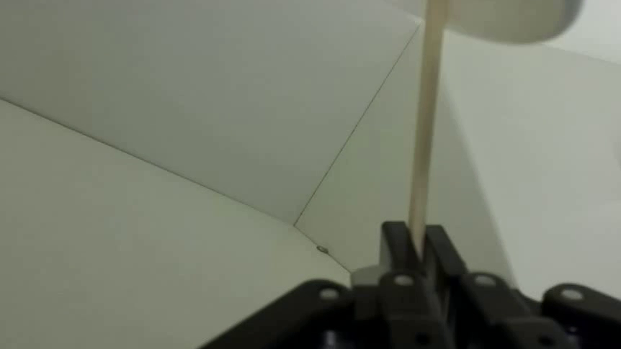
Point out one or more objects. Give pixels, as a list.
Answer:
- held stick [429,105]

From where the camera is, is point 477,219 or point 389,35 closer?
point 477,219

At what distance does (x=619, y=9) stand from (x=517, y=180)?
0.125 metres

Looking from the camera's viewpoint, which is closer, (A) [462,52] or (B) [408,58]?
(A) [462,52]

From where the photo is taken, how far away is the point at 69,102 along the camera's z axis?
0.341 meters

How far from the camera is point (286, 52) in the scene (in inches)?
16.58

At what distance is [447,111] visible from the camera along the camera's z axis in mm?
440

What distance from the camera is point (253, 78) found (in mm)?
413

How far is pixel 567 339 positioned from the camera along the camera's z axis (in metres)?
0.096

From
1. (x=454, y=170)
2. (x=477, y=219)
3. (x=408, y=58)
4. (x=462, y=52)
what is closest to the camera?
(x=477, y=219)

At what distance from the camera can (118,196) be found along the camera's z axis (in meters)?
0.306

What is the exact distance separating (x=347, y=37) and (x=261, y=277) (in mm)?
224

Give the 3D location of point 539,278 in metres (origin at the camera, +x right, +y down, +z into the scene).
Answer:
(0.151, 0.069, 0.345)

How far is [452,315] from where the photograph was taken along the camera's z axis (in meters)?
0.124

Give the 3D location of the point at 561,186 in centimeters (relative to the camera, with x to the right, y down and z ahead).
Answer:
(17.0, 0.8, 35.7)

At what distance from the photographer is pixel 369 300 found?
126 mm

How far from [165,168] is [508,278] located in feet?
0.853

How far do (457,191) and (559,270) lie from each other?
9.7 centimetres
